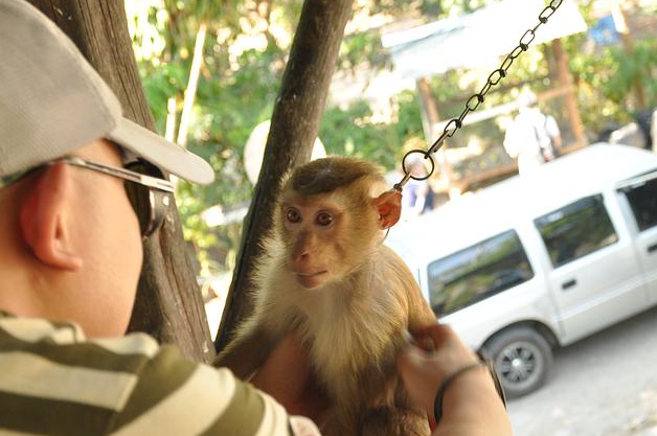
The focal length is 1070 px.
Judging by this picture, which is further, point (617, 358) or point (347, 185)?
point (617, 358)

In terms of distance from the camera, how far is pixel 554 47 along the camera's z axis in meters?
11.9

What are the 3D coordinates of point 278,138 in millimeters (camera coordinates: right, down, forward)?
(-114, -183, 2493)

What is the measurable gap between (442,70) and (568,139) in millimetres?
1908

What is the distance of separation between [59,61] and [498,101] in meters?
12.2

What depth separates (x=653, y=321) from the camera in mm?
8999

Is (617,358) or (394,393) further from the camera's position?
(617,358)

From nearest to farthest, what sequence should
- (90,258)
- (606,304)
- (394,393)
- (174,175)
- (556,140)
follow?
(90,258) → (174,175) → (394,393) → (606,304) → (556,140)

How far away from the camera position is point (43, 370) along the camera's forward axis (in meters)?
0.76

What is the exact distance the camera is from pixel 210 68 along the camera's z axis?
482 inches

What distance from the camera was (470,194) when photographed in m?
8.65

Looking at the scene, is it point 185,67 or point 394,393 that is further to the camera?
point 185,67

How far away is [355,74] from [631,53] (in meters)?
3.69

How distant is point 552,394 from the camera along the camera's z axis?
8.21 metres

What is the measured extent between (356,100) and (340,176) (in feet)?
41.0

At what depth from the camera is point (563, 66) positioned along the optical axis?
1197 centimetres

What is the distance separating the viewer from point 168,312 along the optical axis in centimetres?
211

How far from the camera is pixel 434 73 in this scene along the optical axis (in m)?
11.4

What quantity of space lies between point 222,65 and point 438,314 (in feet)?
19.7

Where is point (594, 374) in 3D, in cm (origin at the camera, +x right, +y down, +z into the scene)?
(210, 124, 835)

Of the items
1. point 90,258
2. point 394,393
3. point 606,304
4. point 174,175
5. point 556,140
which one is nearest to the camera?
point 90,258

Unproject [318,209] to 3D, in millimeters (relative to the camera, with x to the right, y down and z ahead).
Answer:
(-20, -16, 2158)

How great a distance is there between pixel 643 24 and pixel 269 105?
6990mm
